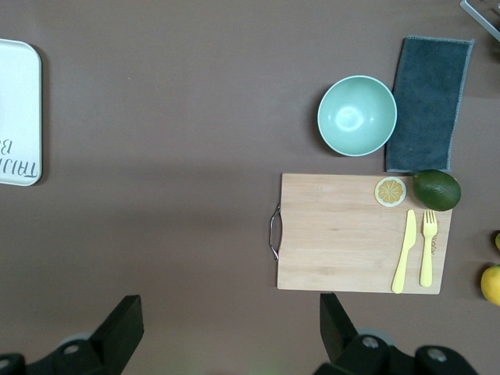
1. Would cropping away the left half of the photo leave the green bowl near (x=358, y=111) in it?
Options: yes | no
yes
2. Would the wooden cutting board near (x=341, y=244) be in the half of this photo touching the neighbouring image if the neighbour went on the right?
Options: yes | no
yes
